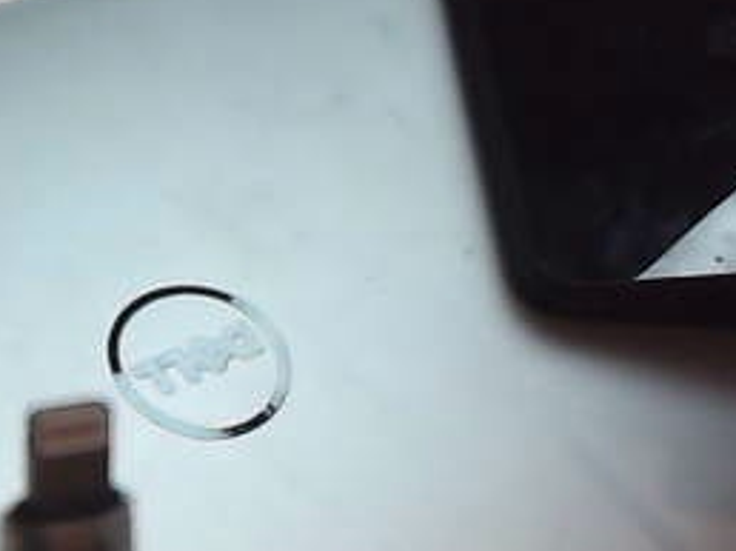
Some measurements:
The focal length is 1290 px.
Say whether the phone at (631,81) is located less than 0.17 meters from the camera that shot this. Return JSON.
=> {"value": false}
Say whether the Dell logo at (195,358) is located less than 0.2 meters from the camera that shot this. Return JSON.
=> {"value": false}
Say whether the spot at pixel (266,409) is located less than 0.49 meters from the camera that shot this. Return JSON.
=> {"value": true}
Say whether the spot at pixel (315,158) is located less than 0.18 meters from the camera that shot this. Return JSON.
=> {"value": false}
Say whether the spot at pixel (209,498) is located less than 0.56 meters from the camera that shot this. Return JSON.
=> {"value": true}
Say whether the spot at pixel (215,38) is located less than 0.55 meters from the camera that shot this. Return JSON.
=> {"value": true}
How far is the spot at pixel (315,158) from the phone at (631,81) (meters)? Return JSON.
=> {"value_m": 0.10}
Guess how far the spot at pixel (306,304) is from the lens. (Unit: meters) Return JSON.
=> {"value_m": 0.30}
